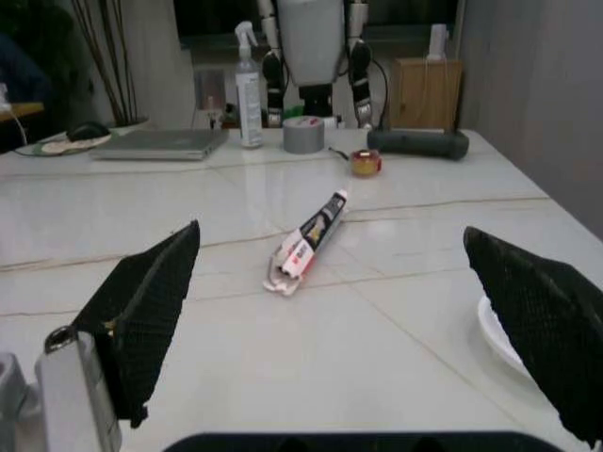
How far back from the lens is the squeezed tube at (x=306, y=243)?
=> Around 38.5 cm.
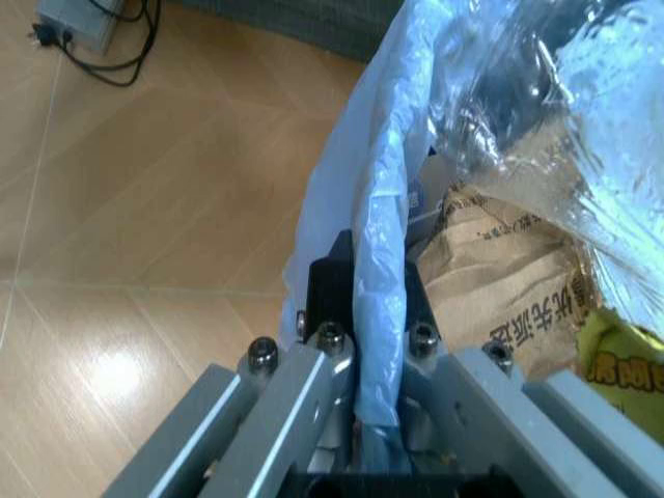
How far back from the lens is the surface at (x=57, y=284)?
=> Around 69.3 cm.
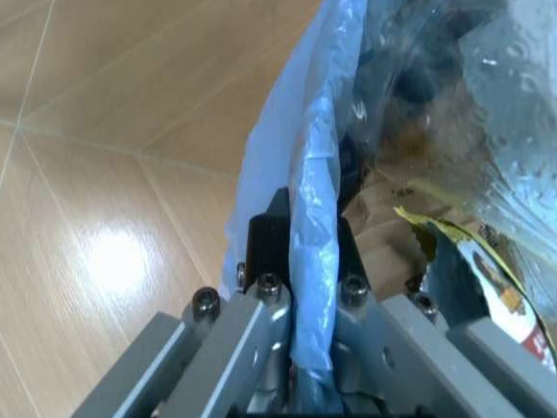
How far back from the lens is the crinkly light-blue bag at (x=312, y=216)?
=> Around 9.1 cm.
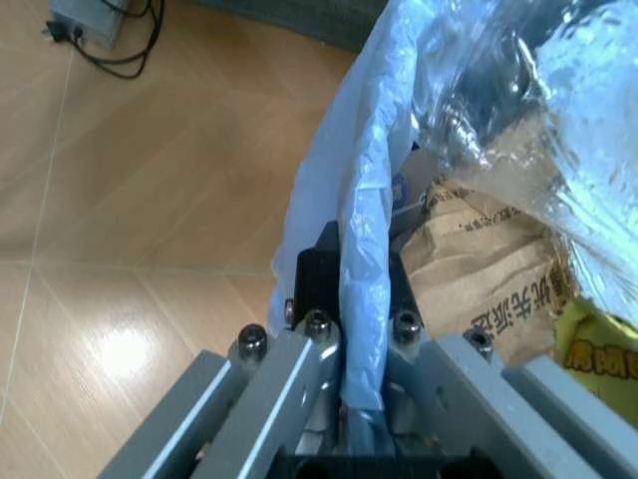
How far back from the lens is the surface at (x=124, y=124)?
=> Around 81.3 cm.
